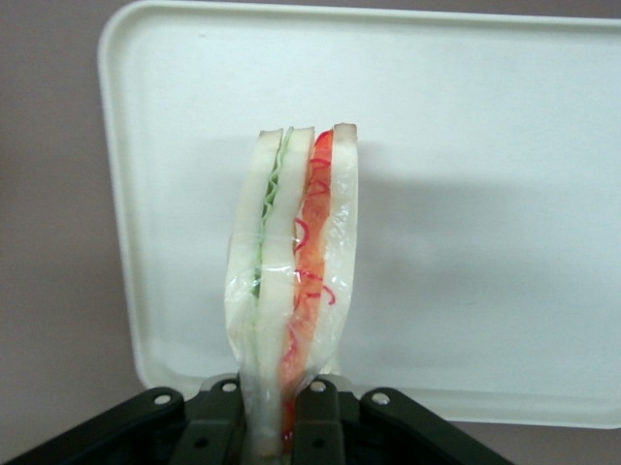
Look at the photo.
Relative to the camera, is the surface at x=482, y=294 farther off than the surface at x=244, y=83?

yes

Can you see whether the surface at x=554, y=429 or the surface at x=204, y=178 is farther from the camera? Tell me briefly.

The surface at x=554, y=429 is more distant.

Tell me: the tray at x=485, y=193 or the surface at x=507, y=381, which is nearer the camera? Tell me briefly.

The tray at x=485, y=193, I think.

